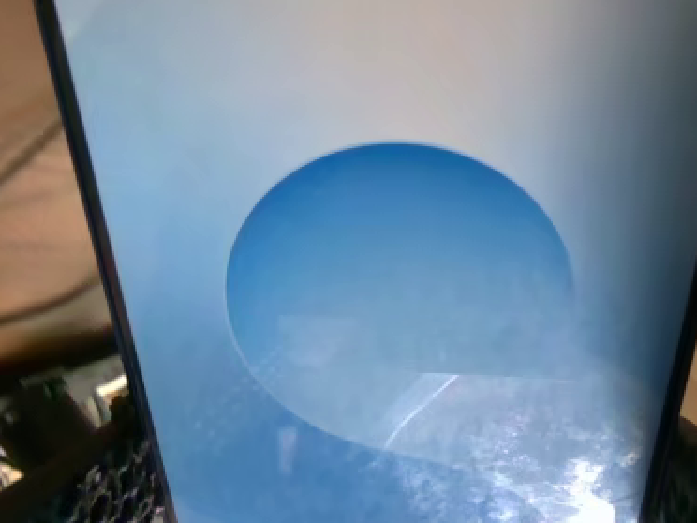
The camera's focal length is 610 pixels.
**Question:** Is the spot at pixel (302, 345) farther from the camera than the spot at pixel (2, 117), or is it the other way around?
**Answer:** the spot at pixel (2, 117)

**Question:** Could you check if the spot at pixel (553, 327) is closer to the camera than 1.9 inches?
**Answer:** no

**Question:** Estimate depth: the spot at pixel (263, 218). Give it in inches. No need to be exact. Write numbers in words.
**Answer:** three inches

